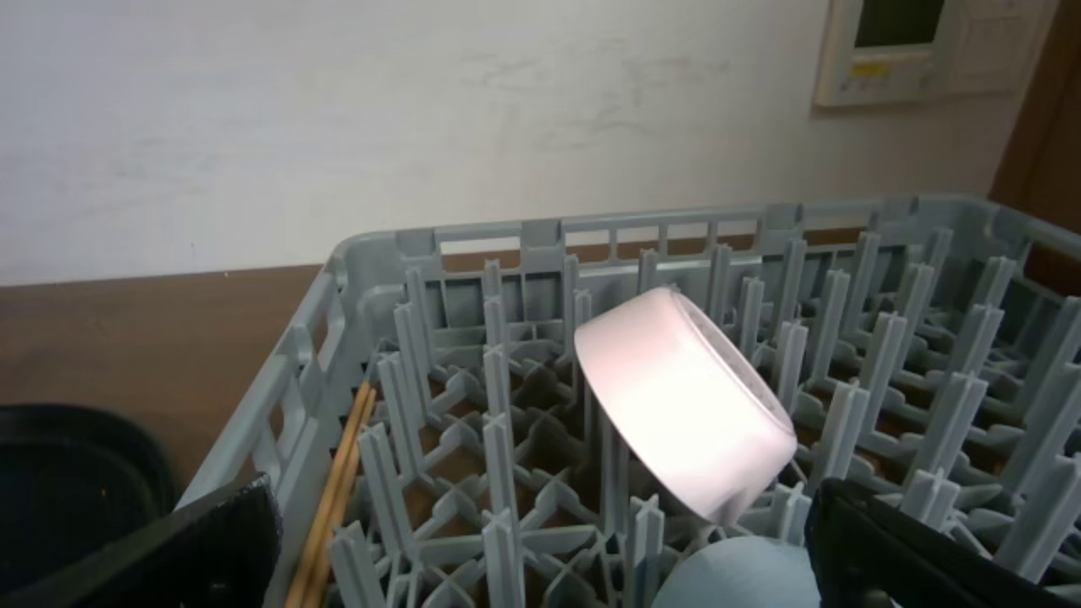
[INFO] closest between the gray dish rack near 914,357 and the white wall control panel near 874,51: gray dish rack
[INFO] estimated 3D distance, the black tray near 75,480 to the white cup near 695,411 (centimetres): 37.9
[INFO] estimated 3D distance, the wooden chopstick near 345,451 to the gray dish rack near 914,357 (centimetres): 38.7
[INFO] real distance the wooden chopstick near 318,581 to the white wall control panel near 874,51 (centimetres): 66.1
